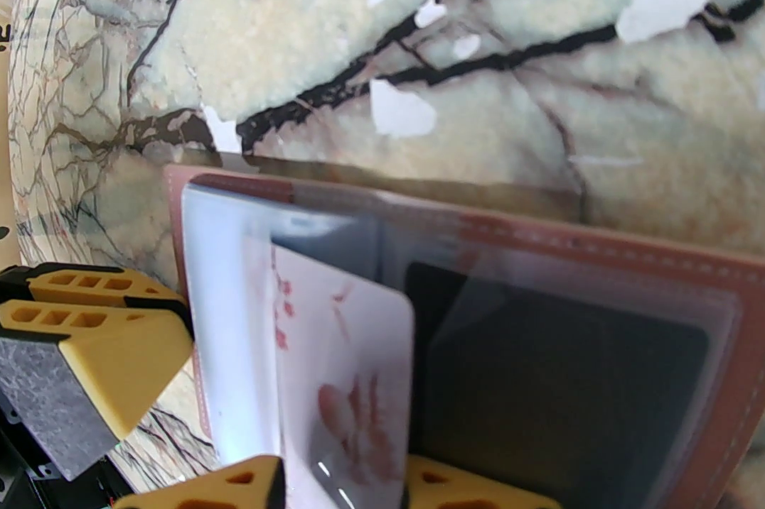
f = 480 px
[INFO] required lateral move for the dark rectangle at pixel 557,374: Right.
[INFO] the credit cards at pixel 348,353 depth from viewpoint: 87 mm.
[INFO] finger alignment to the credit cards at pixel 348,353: 1 mm left, 19 mm up.
